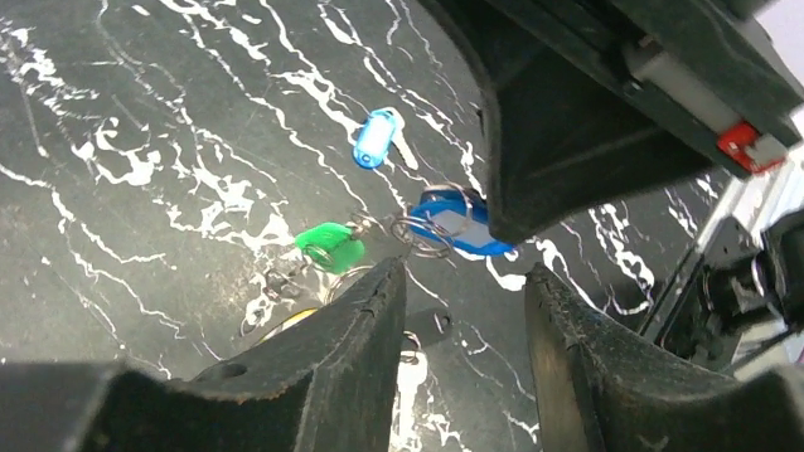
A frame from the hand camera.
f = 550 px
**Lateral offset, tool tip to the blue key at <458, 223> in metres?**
0.002 m left

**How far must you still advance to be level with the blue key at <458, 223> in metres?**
Approx. 0.029 m

